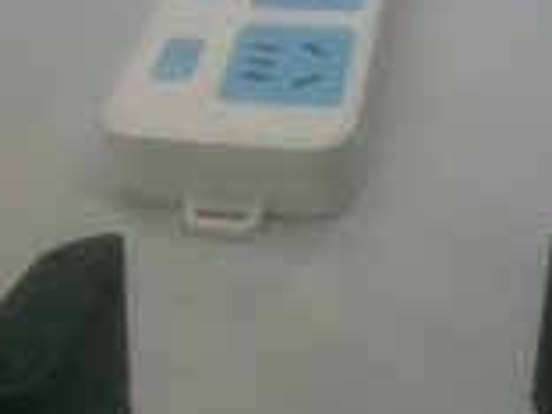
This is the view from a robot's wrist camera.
What's the length of the vector from the spot at pixel (458, 76) to the power strip at pixel (274, 23), in cm? Tell me briefly.
Answer: roughly 6.5 centimeters
Check: the power strip at pixel (274, 23) nearer than 53 centimeters to camera? Yes or no?
Answer: yes
Is the spot at pixel (5, 132) at less than 56 centimeters from the camera? Yes or no?
Answer: yes
Which is nearer to the camera, would you say: the spot at pixel (143, 345) or the spot at pixel (458, 76)? Tell me briefly.
Answer: The spot at pixel (143, 345), by the look of it.
Report the depth value at the spot at pixel (316, 182). Answer in cm. Answer in a sentence.
Answer: I'd say 20.5 centimeters.
